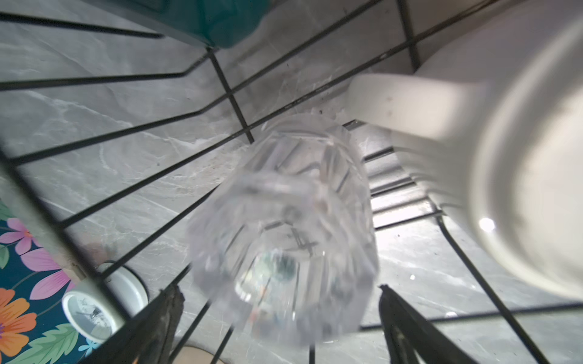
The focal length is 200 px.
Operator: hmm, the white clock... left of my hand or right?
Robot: That's left.
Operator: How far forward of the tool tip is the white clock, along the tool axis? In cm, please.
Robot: Estimated 10.2 centimeters.
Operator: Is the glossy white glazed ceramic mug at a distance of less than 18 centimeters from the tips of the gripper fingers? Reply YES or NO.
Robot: YES
